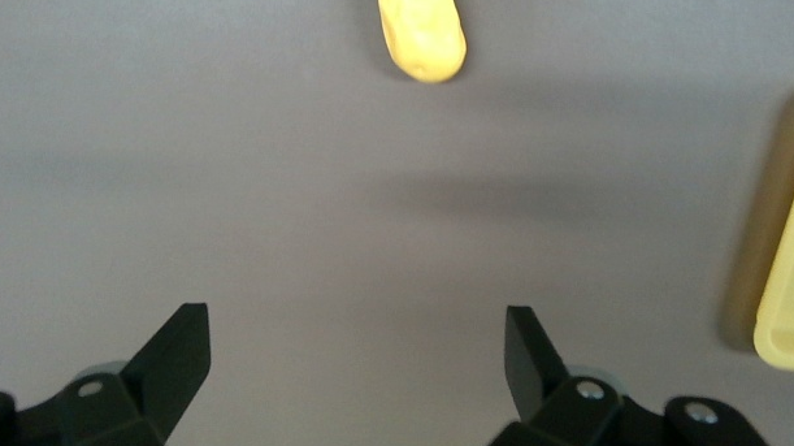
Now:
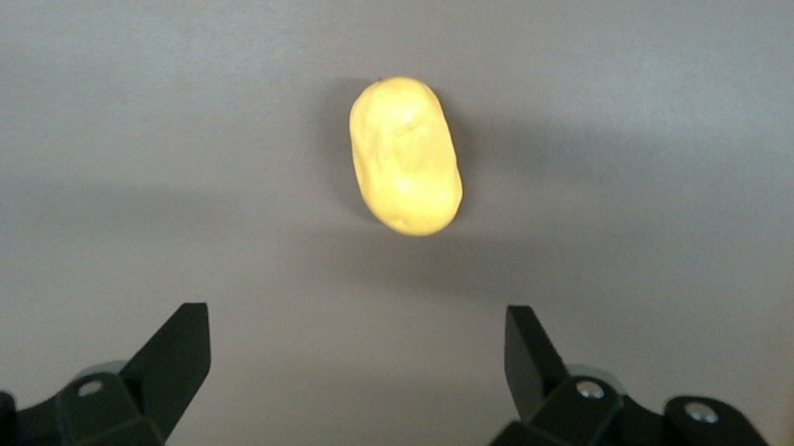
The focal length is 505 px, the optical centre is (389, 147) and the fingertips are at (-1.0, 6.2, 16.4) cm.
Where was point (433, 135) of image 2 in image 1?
[441, 1]
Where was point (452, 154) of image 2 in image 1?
[456, 15]
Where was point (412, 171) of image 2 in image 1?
[427, 28]
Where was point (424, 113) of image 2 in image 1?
out of view
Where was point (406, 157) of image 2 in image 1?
[421, 18]
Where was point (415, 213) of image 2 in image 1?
[431, 63]
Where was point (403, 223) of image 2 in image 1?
[422, 70]
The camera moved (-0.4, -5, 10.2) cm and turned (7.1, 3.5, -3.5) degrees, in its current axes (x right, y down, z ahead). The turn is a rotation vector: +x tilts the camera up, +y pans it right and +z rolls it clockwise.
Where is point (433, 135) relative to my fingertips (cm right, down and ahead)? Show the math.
In image 1: (441, 1)
Lens distortion: small
With the camera's turn undone = (441, 1) rotated by (-7.1, -3.5, 3.5) degrees = (416, 70)
Parallax in y = 70 - 135 = -65 px
Pixels from centre = 70 - 147 = -77 px
Depth = (focal length × move down - pixels from centre × move ahead) / parallax = (505 × (-5) - (-77) × 10.2) / (-65) = (-2525 - (-785.4)) / (-65) = -1739.6 / (-65) = 26.8 cm
Right of the camera = (x - centre x) × depth / focal length = (433 - 389) × 26.8 / 505 = 2.3 cm
Down from the camera = (y - centre y) × depth / focal length = (135 - 147) × 26.8 / 505 = -0.6 cm
Offset = (right, down, depth) - fingertips = (2.3, -0.6, 26.8) - (-1.0, 6.2, 16.4) = (3.3, -6.8, 10.4) cm
Is that point where the fingertips would close? no
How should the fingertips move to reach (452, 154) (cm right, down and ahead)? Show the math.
In image 1: (456, 15)
Lens distortion: small
With the camera's turn undone = (456, 15) rotated by (-7.1, -3.5, 3.5) degrees = (429, 84)
Parallax in y = 84 - 154 = -70 px
Pixels from centre = 84 - 147 = -63 px
Depth = (focal length × move down - pixels from centre × move ahead) / parallax = (505 × (-5) - (-63) × 10.2) / (-70) = (-2525 - (-642.6)) / (-70) = -1882.4 / (-70) = 26.9 cm
Right of the camera = (x - centre x) × depth / focal length = (452 - 389) × 26.9 / 505 = 3.4 cm
Down from the camera = (y - centre y) × depth / focal length = (154 - 147) × 26.9 / 505 = 0.4 cm
Offset = (right, down, depth) - fingertips = (3.4, 0.4, 26.9) - (-1.0, 6.2, 16.4) = (4.4, -5.8, 10.5) cm
Is that point where the fingertips would close? no
